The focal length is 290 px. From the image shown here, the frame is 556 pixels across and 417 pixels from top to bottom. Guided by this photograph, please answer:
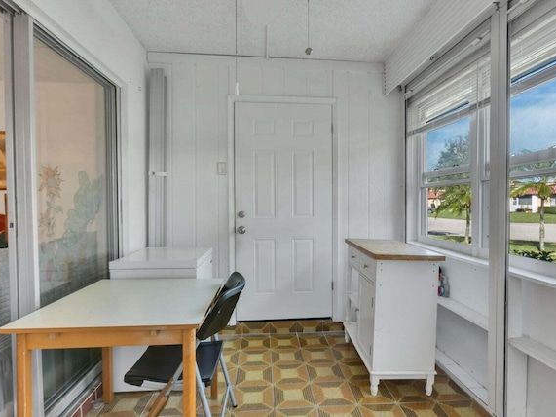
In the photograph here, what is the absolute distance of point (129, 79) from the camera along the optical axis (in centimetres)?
233

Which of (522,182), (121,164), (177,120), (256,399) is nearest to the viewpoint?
(522,182)

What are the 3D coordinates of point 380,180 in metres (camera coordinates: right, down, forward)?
(1.02, -0.28, 2.85)

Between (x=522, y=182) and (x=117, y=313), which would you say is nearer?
(x=117, y=313)

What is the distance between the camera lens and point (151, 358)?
1507 mm

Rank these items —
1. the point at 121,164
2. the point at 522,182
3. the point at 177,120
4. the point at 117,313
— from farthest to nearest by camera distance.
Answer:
the point at 177,120 > the point at 121,164 > the point at 522,182 > the point at 117,313

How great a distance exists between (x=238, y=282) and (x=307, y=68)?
219 cm

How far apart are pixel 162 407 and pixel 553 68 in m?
2.52

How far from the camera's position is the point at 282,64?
108 inches

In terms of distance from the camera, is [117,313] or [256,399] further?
[256,399]

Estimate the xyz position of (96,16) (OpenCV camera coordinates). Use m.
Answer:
(-1.14, -1.22, 1.89)

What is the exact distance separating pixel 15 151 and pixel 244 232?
1705 mm

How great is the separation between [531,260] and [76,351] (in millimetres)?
2676

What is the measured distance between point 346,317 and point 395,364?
2.73 feet

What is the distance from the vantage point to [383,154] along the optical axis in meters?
2.85

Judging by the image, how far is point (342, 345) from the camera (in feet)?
8.18

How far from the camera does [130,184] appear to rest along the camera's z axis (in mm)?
2365

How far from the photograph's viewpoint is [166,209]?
2715mm

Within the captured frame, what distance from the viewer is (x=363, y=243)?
86.8 inches

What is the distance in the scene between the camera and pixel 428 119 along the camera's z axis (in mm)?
2484

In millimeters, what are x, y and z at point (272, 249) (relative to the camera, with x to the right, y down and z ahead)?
(-52, 397, 2788)

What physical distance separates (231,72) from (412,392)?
2.93 metres

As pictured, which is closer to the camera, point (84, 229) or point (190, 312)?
point (190, 312)
